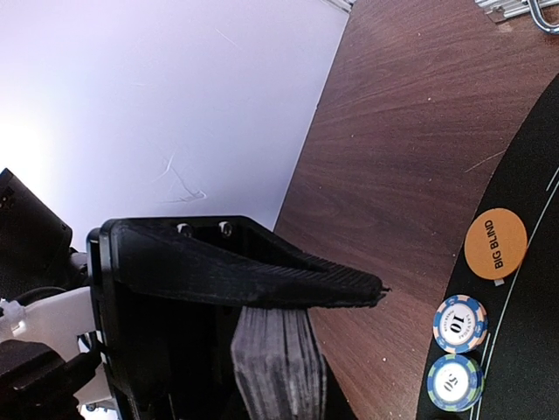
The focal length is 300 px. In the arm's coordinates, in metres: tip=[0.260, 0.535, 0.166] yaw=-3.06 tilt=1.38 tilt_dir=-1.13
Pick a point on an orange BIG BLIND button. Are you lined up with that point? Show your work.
Orange BIG BLIND button: pixel (495, 245)
Going straight down, the gripper lands at: (482, 364)
Gap right in the image ≈ 0.039 m
Gap up in the image ≈ 0.068 m
Image right, in the arm's axes = (cos(yaw), sin(yaw)) = (cos(-3.06), sin(-3.06)) = (-0.997, -0.082)
Image up, in the arm's axes = (-sin(yaw), cos(yaw)) = (0.082, -0.997)
Move = gap right × image right + gap up × image up = 0.039 × (-0.997, -0.082) + 0.068 × (0.082, -0.997) = (-0.033, -0.071) m
New position = tip + move = (0.260, 0.535) + (-0.033, -0.071) = (0.227, 0.464) m
Length of the move = √((-0.033)² + (-0.071)²) = 0.078 m
Lined up (within 0.02 m)? 0.078 ≥ 0.02, so no
